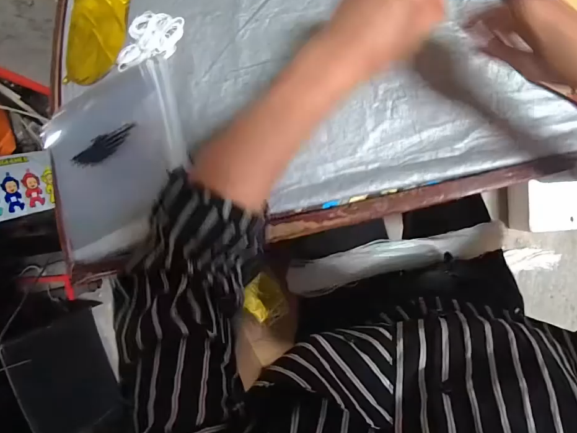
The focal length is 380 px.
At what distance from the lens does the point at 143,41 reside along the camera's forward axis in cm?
45.0

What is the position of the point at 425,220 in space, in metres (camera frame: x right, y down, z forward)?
(0.228, 0.007, 0.611)

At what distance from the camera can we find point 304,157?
1.388ft

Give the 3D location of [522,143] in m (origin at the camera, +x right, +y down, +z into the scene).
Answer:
(0.260, -0.082, 0.367)

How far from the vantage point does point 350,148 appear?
1.351 ft

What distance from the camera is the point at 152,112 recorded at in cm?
43.7

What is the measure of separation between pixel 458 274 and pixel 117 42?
56.5cm

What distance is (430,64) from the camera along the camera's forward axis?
0.391 metres

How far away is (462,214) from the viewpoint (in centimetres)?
58.0

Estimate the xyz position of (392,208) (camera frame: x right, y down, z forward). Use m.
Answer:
(0.108, -0.008, 0.390)

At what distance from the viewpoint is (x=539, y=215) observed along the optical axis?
84.3cm

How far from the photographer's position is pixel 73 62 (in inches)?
19.20

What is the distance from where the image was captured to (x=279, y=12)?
0.429m
